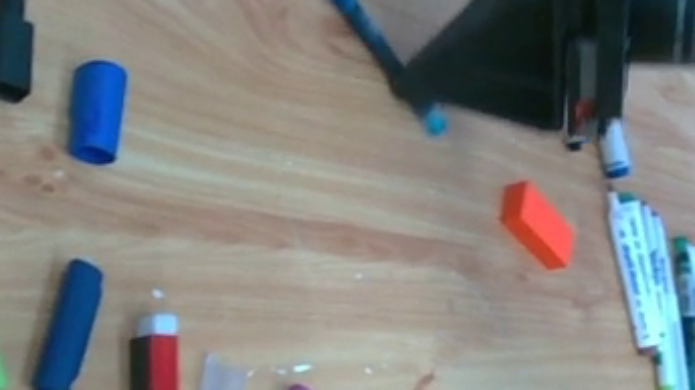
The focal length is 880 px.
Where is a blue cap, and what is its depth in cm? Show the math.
Position in the image: (102, 77)
Edges: (90, 162), (102, 61)
Apparent size = √((102 - 90)² + (162 - 61)²) = 102 px
Real size ≈ 3.3 cm
Distance = focal length × real size / apparent size = 880 × 3.3 / 102 = 28.5 cm
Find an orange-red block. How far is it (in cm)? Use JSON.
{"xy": [542, 229], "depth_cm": 46.6}
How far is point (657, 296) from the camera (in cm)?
56.7
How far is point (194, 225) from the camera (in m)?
0.315
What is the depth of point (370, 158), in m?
0.394
